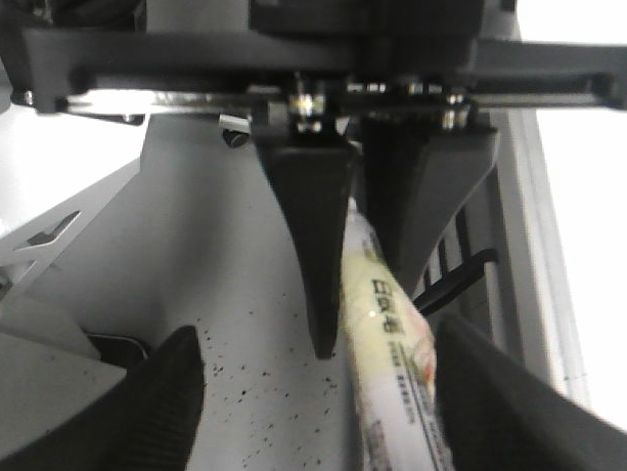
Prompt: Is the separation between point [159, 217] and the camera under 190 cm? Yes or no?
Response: Yes.

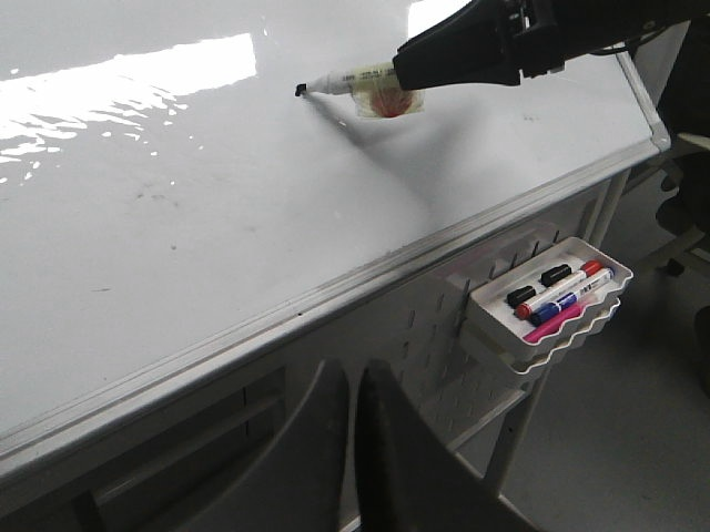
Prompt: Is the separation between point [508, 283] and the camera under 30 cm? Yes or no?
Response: No.

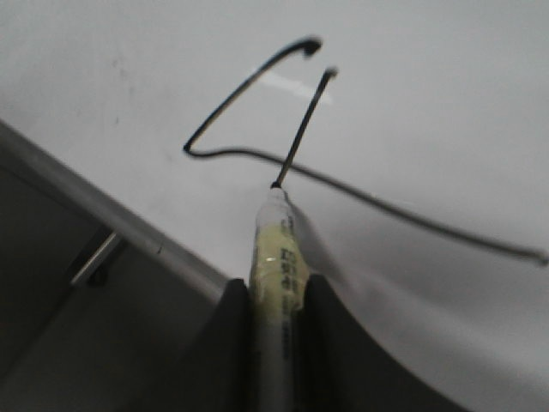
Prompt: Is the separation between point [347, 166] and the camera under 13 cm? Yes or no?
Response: No.

